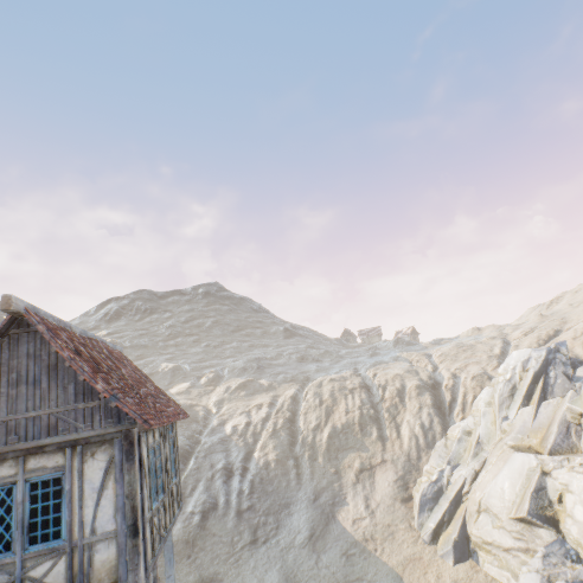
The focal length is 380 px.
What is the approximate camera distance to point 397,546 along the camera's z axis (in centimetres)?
2437

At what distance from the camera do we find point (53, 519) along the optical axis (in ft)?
26.4

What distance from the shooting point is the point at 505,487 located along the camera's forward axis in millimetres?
22612

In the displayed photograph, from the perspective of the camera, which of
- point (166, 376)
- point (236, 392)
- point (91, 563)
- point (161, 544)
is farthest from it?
point (166, 376)

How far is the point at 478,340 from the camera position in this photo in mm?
56239

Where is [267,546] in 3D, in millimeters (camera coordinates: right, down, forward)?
(-1585, 18196, 27192)

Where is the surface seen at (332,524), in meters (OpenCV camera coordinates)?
(3.16, 17.35, 28.03)

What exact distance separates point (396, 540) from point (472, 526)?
511cm

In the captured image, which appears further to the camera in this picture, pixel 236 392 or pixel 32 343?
pixel 236 392

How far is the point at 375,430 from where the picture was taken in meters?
37.9

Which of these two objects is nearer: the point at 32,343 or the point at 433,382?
the point at 32,343

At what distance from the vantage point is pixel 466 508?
961 inches

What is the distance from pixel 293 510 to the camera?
30330 mm

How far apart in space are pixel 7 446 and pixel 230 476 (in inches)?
1181

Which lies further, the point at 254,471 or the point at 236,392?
the point at 236,392

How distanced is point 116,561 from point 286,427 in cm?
3513

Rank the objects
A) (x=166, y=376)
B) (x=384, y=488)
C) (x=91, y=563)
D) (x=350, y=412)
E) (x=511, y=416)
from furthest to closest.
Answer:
(x=166, y=376) > (x=350, y=412) > (x=384, y=488) > (x=511, y=416) > (x=91, y=563)

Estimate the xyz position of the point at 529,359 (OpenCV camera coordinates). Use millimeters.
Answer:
(18694, 5449, 28338)

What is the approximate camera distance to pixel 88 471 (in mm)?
8361

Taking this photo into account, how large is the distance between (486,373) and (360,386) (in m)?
14.7

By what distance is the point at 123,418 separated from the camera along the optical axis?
8.57 meters

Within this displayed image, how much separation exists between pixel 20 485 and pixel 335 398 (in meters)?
40.0

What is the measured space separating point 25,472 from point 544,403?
2860cm
